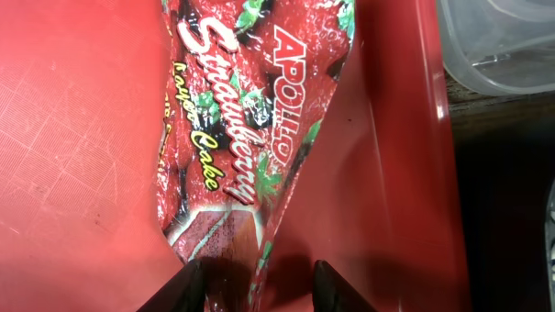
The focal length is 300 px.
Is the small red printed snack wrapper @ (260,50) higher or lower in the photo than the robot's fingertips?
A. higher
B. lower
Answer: A
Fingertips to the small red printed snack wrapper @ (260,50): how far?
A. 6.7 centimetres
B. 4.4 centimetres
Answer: A
